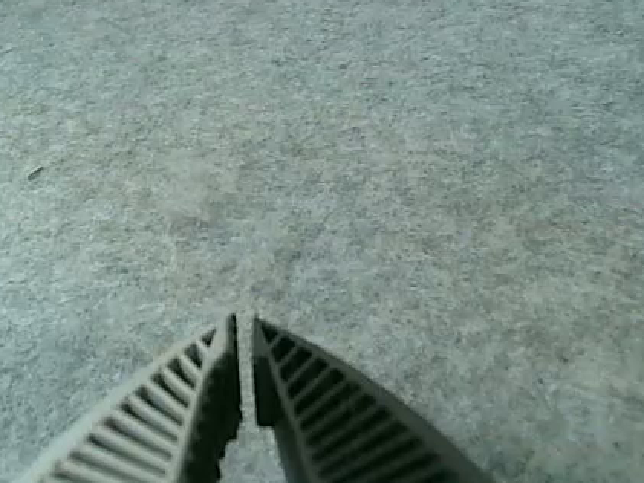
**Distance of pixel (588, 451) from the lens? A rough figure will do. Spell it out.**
Twenty centimetres.

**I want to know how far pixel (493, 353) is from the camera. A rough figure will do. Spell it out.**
Twenty-two centimetres.

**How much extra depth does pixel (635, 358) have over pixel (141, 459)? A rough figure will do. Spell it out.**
Twelve centimetres.

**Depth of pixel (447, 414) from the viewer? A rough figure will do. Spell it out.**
Twenty-one centimetres.

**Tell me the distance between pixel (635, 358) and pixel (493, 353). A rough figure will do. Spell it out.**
Four centimetres.

